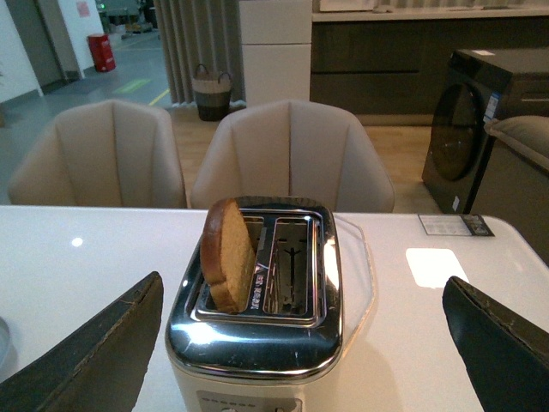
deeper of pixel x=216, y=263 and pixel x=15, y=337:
pixel x=15, y=337
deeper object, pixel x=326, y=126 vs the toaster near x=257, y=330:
pixel x=326, y=126
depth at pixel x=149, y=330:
9.0 centimeters
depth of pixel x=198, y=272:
34.1 centimeters
